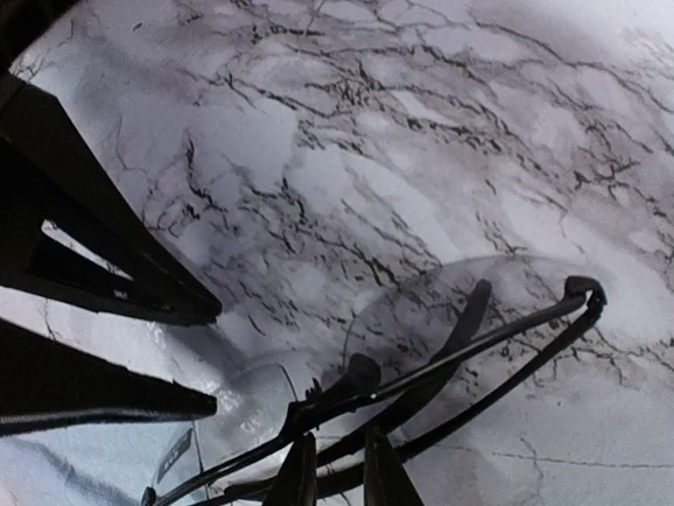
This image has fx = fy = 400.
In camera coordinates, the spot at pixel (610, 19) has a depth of 0.108 metres.
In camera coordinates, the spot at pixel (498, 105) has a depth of 0.113 metres.
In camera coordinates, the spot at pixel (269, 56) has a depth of 0.130 metres.
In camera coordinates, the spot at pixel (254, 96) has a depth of 0.130 metres.
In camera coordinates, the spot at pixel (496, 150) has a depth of 0.112 metres.
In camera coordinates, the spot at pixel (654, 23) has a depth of 0.104 metres.
